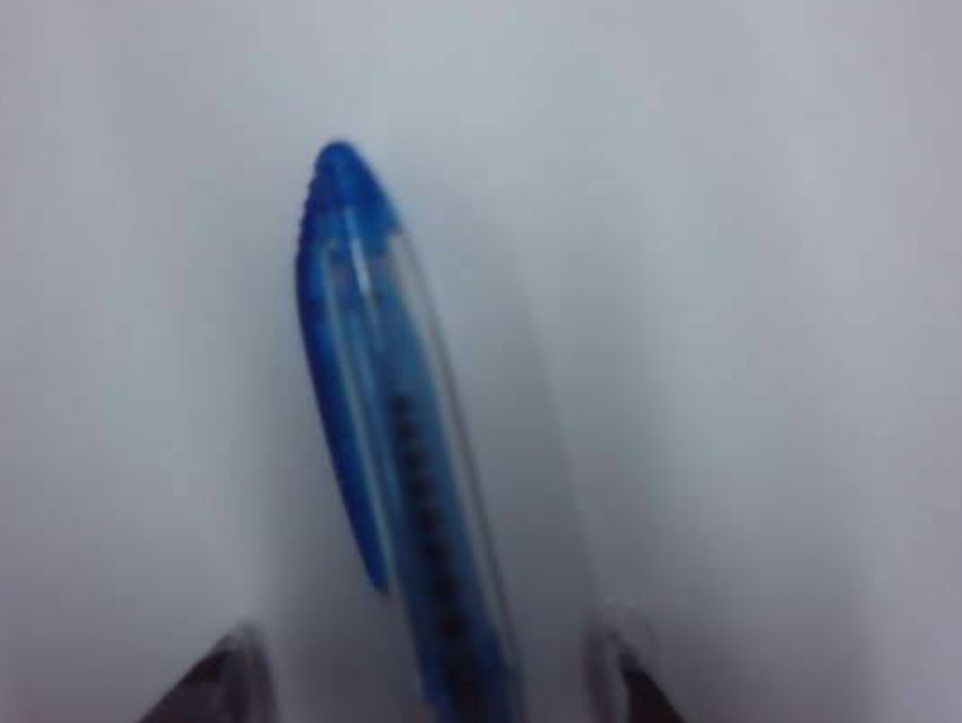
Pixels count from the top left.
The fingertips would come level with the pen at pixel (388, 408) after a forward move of 0.021 meters.
